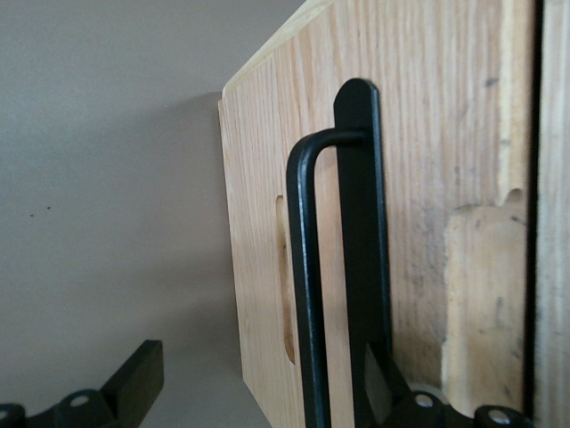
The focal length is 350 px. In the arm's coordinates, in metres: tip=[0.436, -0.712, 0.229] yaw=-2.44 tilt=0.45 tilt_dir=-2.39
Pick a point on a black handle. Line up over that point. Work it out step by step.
Black handle: at (312, 294)
Spot straight below the gripper: (184, 244)
Error right in the image ≈ 0.008 m
Error up in the image ≈ 0.027 m (measured in the arm's xy plane; from this camera angle, the point appears below the landing spot)
Image right, in the arm's axes = (cos(yaw), sin(yaw)) = (cos(-2.44), sin(-2.44)) = (-0.764, -0.645)
Image up, in the arm's axes = (-sin(yaw), cos(yaw)) = (0.645, -0.764)
Move = error right · image right + error up · image up = 0.008 · (-0.764, -0.645) + 0.027 · (0.645, -0.764) = (0.011, -0.026) m
New position = tip + move = (0.436, -0.712) + (0.011, -0.026) = (0.447, -0.738) m
Distance to move = √(0.011² + (-0.026)²) = 0.028 m
Already lined up (within 0.02 m)? 0.028 ≥ 0.02, so no
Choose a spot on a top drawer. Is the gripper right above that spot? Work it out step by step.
Top drawer: at (419, 178)
Spot straight below the gripper: (184, 244)
Error right in the image ≈ 0.037 m
Error up in the image ≈ 0.071 m
Image right, in the arm's axes = (cos(yaw), sin(yaw)) = (cos(-2.44), sin(-2.44)) = (-0.764, -0.645)
Image up, in the arm's axes = (-sin(yaw), cos(yaw)) = (0.645, -0.764)
Move = error right · image right + error up · image up = 0.037 · (-0.764, -0.645) + 0.071 · (0.645, -0.764) = (0.018, -0.078) m
New position = tip + move = (0.436, -0.712) + (0.018, -0.078) = (0.454, -0.790) m
Distance to move = √(0.018² + (-0.078)²) = 0.080 m
Lined up (within 0.02 m)? 0.080 ≥ 0.02, so no
